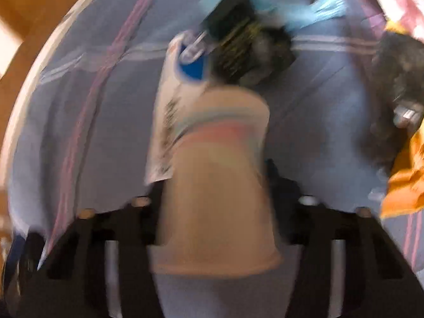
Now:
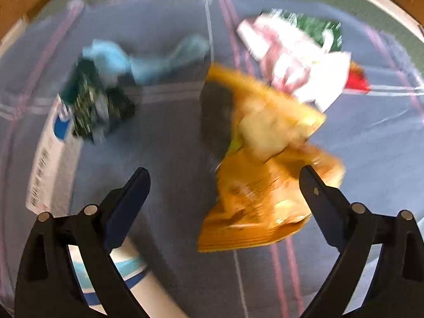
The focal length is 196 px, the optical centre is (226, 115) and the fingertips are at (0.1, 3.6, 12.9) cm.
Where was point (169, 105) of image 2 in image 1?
[325, 54]
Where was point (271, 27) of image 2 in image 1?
out of view
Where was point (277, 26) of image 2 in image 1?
out of view
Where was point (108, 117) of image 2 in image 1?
[268, 59]
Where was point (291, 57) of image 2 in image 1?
out of view
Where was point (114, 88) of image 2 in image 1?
[277, 26]
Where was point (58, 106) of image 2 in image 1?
[177, 49]
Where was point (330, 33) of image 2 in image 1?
out of view
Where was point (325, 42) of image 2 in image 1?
out of view
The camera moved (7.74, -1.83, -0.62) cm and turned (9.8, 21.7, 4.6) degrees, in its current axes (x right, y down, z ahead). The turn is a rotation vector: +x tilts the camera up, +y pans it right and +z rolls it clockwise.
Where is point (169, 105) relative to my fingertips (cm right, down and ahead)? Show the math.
In image 1: (325, 54)
Lens distortion: too large to triangulate
Depth ≈ 19.1 cm
Right of the camera = (x − centre x) × depth / focal length = (169 − 226) × 19.1 / 196 = -5.6 cm
Down from the camera = (y − centre y) × depth / focal length = (105 − 115) × 19.1 / 196 = -1.0 cm
Offset = (right, down, depth) − fingertips = (-5.6, -1.0, 19.1) − (0.1, 3.6, 12.9) = (-5.7, -4.6, 6.2) cm
Between the fingers? no
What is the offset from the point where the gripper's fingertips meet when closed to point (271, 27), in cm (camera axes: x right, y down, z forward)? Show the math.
In image 1: out of view, so can't triangulate
Depth ≈ 18.4 cm
Right of the camera ≈ 4.7 cm
Down from the camera ≈ -9.0 cm
Offset = (right, down, depth) − fingertips = (4.7, -9.0, 18.4) − (0.1, 3.6, 12.9) = (4.6, -12.6, 5.5) cm
Between the fingers? no
